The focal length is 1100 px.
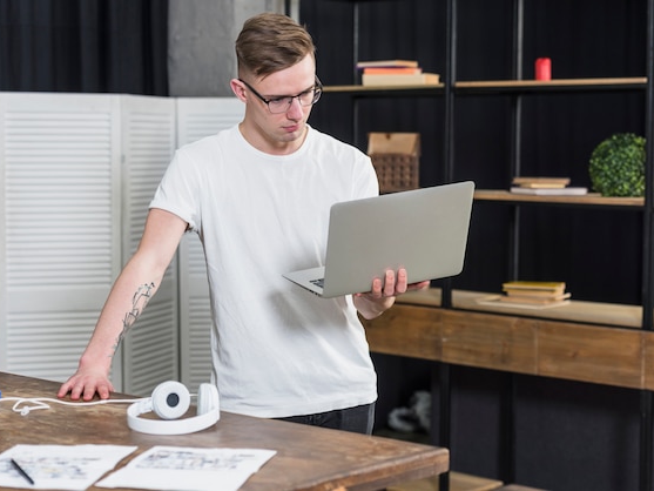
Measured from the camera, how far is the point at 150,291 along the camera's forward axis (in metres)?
2.50

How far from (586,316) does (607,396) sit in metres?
0.47

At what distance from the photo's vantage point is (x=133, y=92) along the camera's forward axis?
4812mm

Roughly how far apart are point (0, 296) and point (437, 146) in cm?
279

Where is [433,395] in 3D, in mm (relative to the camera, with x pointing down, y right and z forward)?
(653, 466, 4795)

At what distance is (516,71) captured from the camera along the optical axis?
176 inches

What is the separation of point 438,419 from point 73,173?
1886mm

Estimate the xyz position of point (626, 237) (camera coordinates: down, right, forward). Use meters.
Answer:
(-0.04, 1.54, 5.64)

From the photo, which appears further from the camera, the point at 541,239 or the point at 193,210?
the point at 541,239

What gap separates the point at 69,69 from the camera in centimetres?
464

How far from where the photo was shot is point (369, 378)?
8.62 feet

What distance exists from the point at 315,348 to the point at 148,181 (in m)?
2.12

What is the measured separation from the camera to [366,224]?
231cm

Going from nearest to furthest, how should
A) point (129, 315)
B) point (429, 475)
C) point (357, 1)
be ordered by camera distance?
point (429, 475)
point (129, 315)
point (357, 1)

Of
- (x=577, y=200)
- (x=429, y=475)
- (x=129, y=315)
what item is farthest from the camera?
(x=577, y=200)

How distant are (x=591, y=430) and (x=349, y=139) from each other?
6.60 feet

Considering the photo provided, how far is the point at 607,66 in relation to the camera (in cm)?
565

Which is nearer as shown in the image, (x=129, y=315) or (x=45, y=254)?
(x=129, y=315)

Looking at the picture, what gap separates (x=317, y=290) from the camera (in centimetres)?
237

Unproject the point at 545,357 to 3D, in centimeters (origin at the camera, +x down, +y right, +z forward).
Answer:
(42, 82, 414)

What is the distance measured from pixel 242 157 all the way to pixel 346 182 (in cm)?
25

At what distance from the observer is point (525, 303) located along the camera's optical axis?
4.30 metres

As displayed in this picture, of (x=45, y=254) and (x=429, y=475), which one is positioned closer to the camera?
(x=429, y=475)
